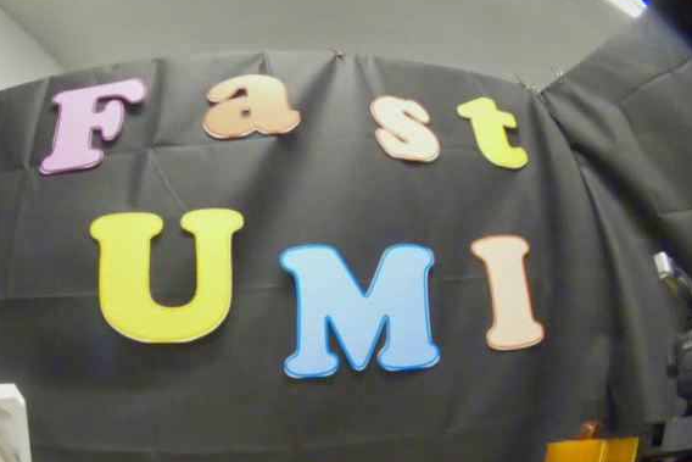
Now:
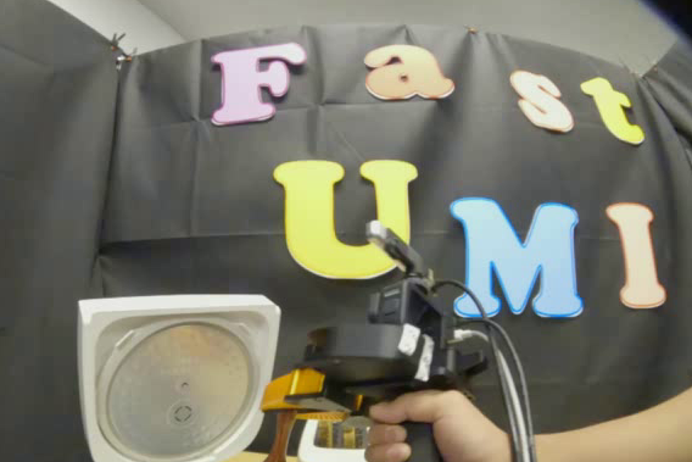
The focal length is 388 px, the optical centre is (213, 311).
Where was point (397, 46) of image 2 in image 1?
[247, 77]
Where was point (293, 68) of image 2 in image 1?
[129, 108]
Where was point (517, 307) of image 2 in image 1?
[359, 363]
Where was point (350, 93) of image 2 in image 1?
[185, 132]
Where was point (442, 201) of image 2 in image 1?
[273, 251]
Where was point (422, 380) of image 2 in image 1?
moved
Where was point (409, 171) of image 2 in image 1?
[235, 219]
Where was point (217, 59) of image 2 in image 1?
[58, 99]
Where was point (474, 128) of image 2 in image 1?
[320, 165]
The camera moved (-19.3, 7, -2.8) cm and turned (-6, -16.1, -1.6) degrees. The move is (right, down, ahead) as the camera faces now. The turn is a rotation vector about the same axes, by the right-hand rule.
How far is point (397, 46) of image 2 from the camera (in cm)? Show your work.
In image 1: (247, 77)
Lens distortion: too large to triangulate
Depth ≈ 78.2 cm
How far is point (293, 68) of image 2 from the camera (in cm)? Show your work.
In image 1: (129, 108)
Lens distortion: too large to triangulate
Depth ≈ 91.8 cm
